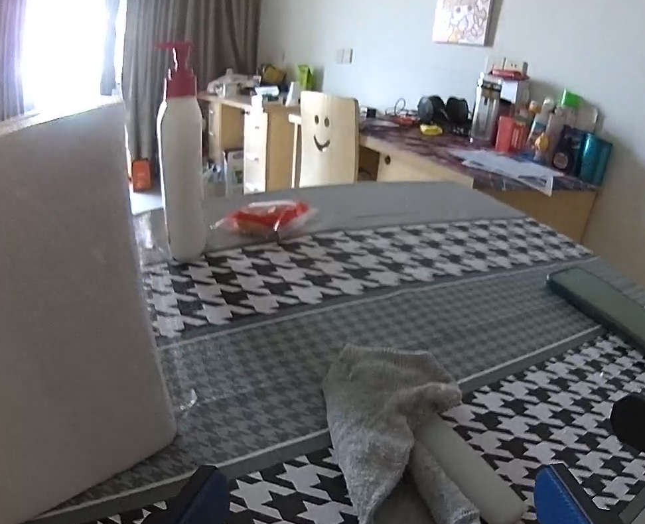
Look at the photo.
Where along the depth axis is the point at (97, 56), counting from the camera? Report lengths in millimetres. 2896
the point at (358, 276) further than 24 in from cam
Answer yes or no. no
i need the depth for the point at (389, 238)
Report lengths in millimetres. 424
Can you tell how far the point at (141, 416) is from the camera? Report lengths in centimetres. 16.4
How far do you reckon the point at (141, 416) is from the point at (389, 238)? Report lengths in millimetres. 316
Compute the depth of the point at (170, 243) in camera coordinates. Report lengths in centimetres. 35.7
